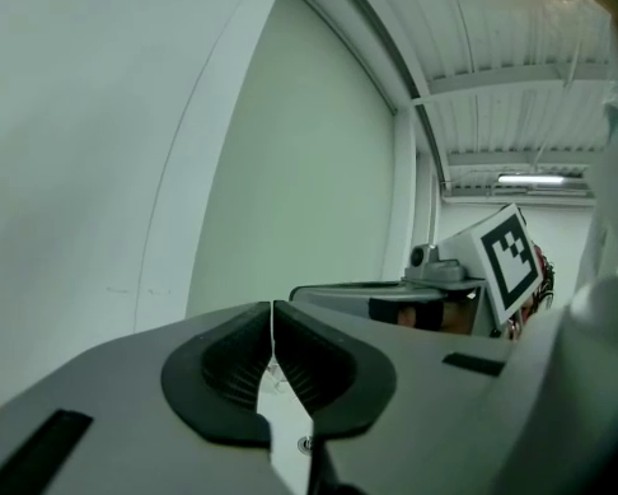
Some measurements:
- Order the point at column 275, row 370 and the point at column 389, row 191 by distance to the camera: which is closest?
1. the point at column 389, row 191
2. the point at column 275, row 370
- 2
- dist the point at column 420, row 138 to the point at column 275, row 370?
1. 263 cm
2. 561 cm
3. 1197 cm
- 1
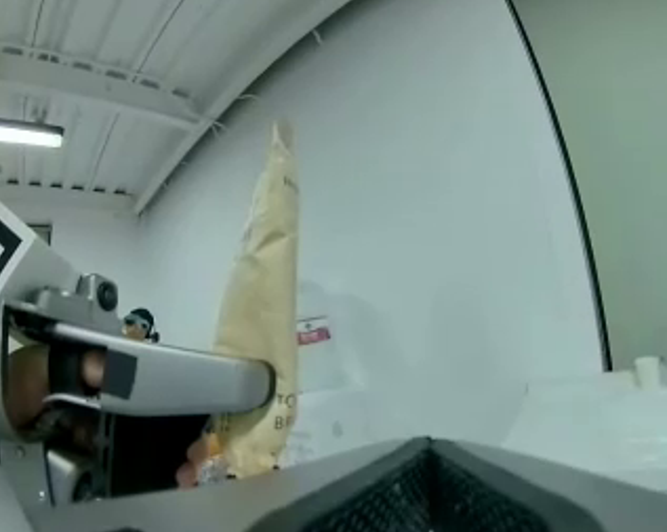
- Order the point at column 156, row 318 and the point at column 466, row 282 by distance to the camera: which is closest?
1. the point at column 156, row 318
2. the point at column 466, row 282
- 2
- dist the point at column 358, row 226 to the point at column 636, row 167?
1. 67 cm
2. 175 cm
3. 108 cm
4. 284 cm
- 3
